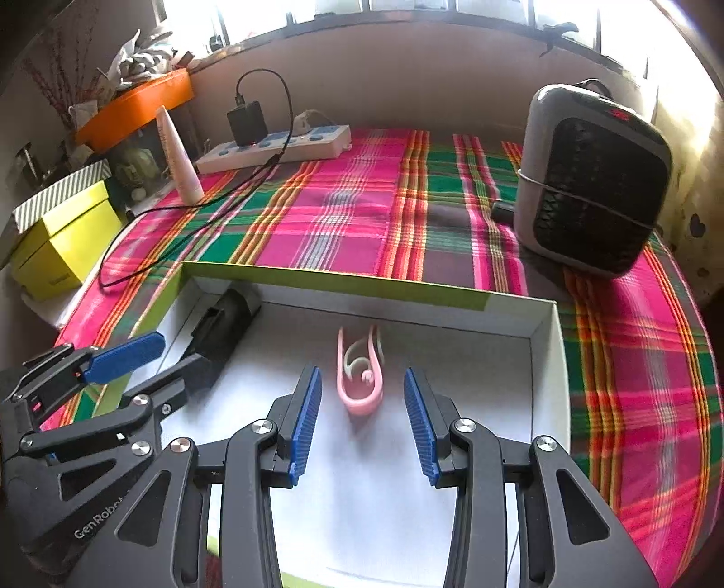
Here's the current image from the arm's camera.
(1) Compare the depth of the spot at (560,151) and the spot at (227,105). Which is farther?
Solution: The spot at (227,105)
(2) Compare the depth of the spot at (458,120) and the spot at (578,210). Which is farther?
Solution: The spot at (458,120)
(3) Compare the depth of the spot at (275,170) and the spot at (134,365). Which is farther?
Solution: The spot at (275,170)
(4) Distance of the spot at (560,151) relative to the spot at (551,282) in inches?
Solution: About 3.7 in
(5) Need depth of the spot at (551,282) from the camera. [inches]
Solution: About 6.6 in
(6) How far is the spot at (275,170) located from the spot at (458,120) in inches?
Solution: About 12.3 in
